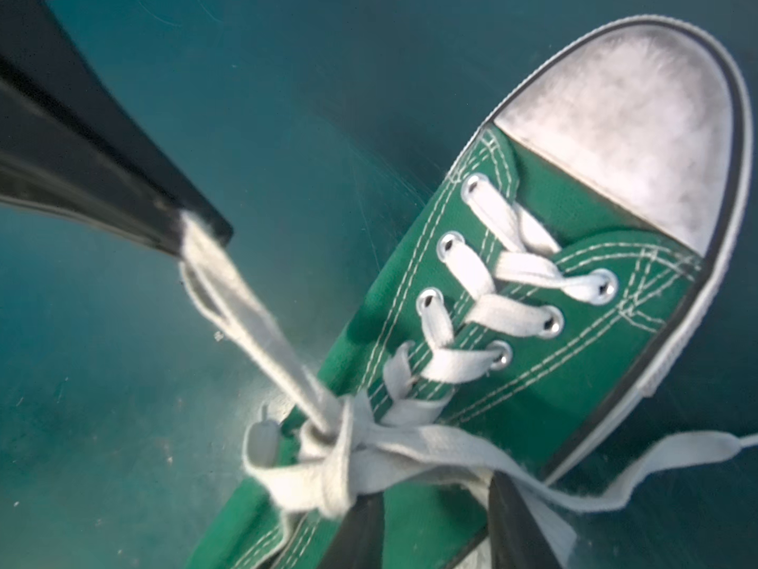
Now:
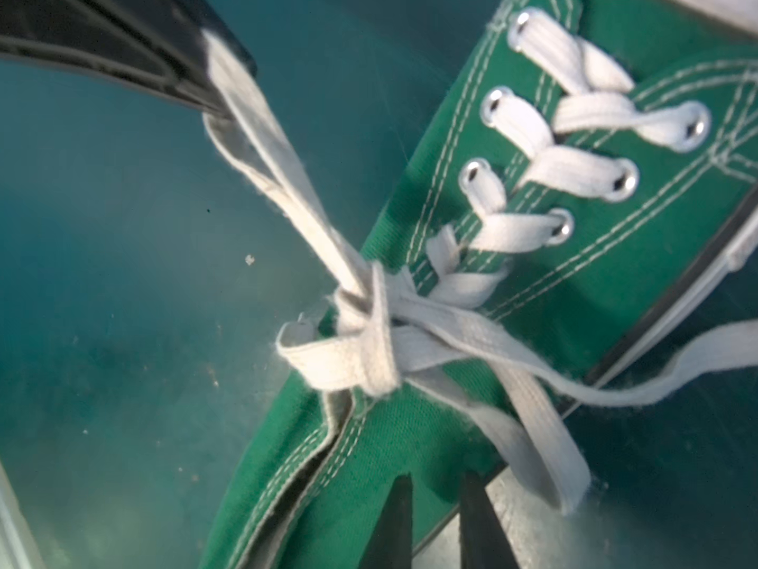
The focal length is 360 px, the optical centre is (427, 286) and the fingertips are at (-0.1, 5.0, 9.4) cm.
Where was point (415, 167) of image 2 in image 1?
[379, 288]
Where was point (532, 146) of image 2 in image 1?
[475, 290]
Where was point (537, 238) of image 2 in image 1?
[479, 369]
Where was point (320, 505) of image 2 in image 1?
out of view
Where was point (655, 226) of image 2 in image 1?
[577, 362]
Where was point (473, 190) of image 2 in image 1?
[427, 318]
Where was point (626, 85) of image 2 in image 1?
[553, 248]
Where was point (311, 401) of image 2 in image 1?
[266, 502]
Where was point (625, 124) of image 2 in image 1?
[548, 285]
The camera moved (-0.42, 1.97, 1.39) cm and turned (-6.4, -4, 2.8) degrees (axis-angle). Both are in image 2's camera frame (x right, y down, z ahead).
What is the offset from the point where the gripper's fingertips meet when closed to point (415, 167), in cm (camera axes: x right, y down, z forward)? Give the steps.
Same point in image 1: (379, 288)
Lens distortion: small, but non-square pixels can throw off triangulation
Depth by eye ≈ 10.1 cm
Right of the camera ≈ -0.4 cm
Down from the camera ≈ -3.1 cm
From the fingertips = (right, down, depth) - fingertips = (-0.4, -3.1, 10.1) - (-0.1, 5.0, 9.4) = (-0.3, -8.1, 0.7) cm
Between the fingers? no
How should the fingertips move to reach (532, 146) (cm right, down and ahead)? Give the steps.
Same point in image 1: (475, 290)
Lens distortion: small, but non-square pixels can throw off triangulation
Depth by eye ≈ 8.5 cm
Right of the camera ≈ 2.4 cm
Down from the camera ≈ -3.1 cm
From the fingertips = (right, down, depth) - fingertips = (2.4, -3.1, 8.5) - (-0.1, 5.0, 9.4) = (2.5, -8.1, -0.9) cm
Between the fingers? no
